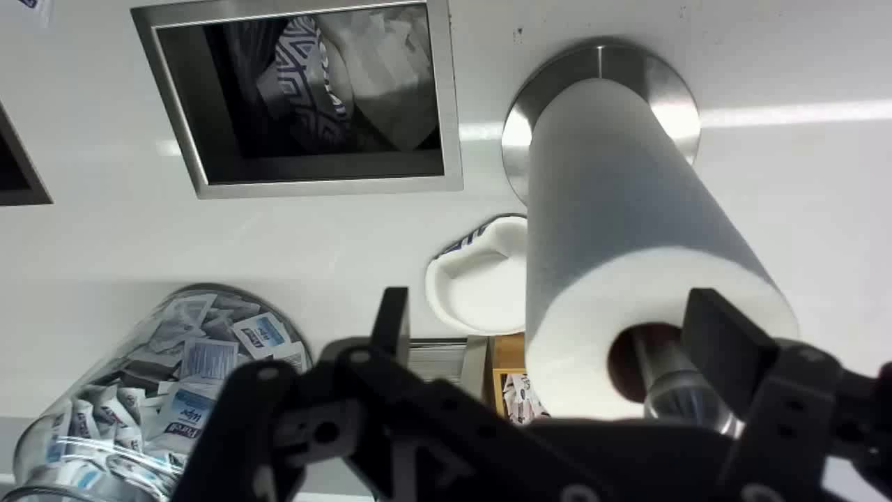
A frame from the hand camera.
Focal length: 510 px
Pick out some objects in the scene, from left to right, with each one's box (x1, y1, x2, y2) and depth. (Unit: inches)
1. clear glass jar: [4, 284, 312, 502], 17.9 in
2. brown wooden box: [491, 333, 526, 418], 22.1 in
3. metal paper towel holder: [501, 38, 701, 204], 16.6 in
4. white paper towel roll: [525, 79, 798, 419], 8.2 in

